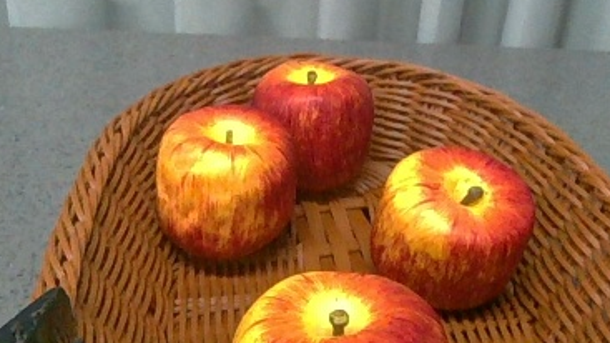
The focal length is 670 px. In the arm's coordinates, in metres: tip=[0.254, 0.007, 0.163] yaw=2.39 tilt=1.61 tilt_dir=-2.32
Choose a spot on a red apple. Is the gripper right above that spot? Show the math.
Red apple: pixel (319, 99)
Going straight down, the gripper lands: below the image
Error right in the image: about 0.014 m
Error up in the image: about 0.239 m
Image right, in the arm's axes = (cos(yaw), sin(yaw)) = (cos(2.39), sin(2.39)) = (-0.731, 0.683)
Image up, in the arm's axes = (-sin(yaw), cos(yaw)) = (-0.683, -0.731)
Move = error right * image right + error up * image up = 0.014 * (-0.731, 0.683) + 0.239 * (-0.683, -0.731) = (-0.173, -0.165) m
Goal = tip + move = (0.254, 0.007) + (-0.173, -0.165) = (0.081, -0.158) m
Length of the move = sqrt((-0.173)^2 + (-0.165)^2) = 0.239 m
Lined up (within 0.02 m)? 0.239 >= 0.02, so no
